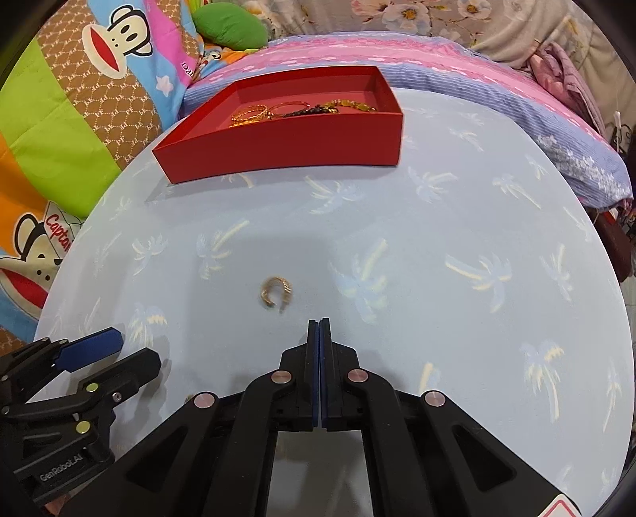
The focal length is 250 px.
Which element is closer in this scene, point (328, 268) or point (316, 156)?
point (328, 268)

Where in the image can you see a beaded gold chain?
(338,107)

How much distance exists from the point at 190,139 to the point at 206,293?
0.470 feet

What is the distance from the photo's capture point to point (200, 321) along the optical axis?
0.14 metres

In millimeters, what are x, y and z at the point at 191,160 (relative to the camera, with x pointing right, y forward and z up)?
(-125, 201, 105)

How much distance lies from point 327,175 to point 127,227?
0.22 meters

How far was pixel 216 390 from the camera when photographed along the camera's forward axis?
11.4 cm

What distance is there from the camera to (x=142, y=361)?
99mm

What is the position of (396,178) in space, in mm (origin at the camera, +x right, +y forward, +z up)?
(63, 186, 73)

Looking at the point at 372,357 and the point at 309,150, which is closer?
the point at 372,357

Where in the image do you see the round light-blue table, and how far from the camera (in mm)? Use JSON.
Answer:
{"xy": [457, 222], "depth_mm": 155}

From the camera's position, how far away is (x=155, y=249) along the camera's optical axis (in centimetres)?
17.9

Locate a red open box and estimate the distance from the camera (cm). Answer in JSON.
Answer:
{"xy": [286, 138], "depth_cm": 18.1}

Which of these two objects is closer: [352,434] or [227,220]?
[352,434]

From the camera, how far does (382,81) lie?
0.777 feet

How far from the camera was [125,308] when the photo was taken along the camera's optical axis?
15.0 cm

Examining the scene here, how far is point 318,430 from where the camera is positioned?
3.92 inches

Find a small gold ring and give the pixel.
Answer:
(275,292)

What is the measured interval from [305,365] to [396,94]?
399 mm

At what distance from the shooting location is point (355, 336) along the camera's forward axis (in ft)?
0.41

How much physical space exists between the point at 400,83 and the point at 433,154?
27.8cm
